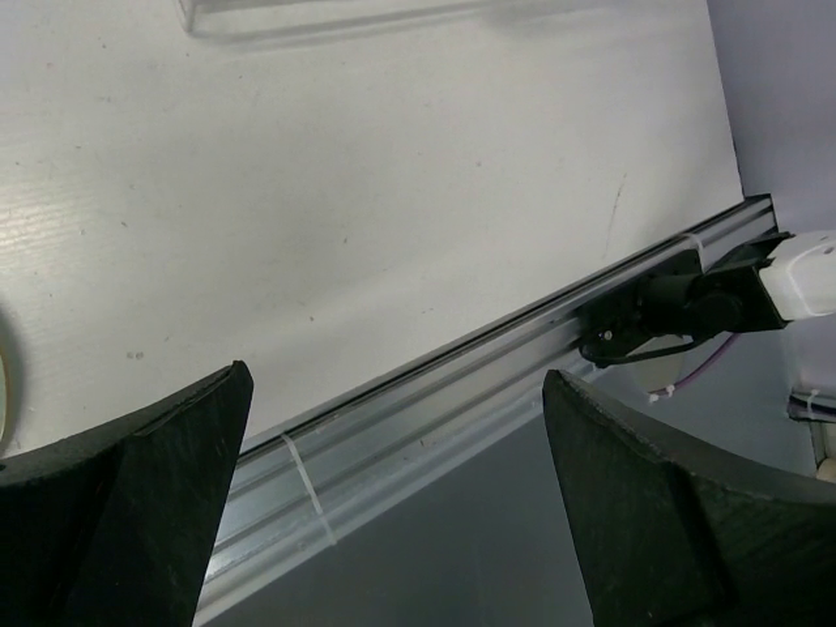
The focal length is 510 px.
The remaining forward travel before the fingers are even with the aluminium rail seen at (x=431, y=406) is 5.3 inches.
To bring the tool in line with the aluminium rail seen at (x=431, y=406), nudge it right.
